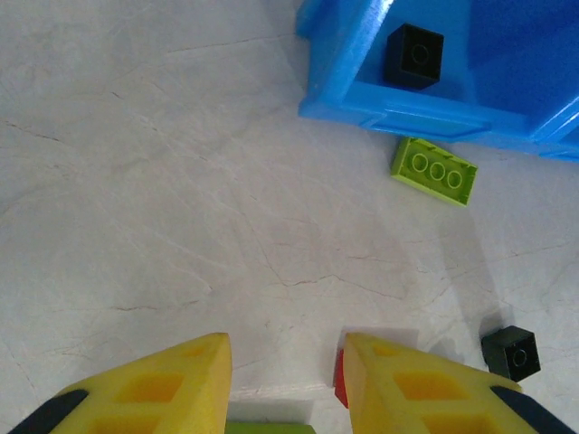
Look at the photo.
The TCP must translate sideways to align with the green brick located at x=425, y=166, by 100 millimeters right.
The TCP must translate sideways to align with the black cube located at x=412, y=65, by 83 millimeters right.
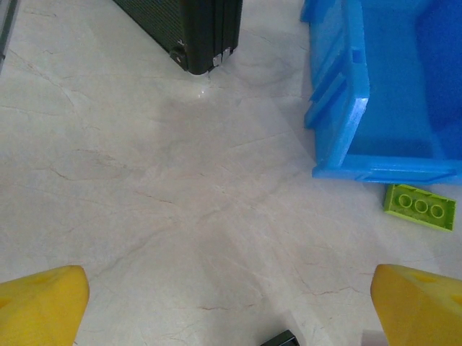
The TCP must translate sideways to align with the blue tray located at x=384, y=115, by 170 millimeters right.
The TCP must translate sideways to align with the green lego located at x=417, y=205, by 187 millimeters right.
